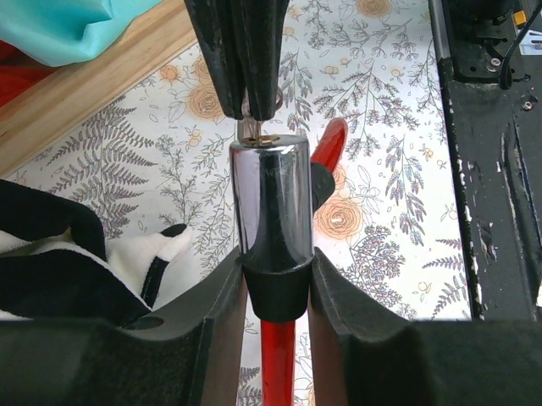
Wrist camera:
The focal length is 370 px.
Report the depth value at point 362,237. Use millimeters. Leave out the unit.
315
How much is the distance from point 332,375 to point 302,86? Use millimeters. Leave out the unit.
341
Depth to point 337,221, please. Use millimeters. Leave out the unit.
321
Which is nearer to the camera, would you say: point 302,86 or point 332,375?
point 332,375
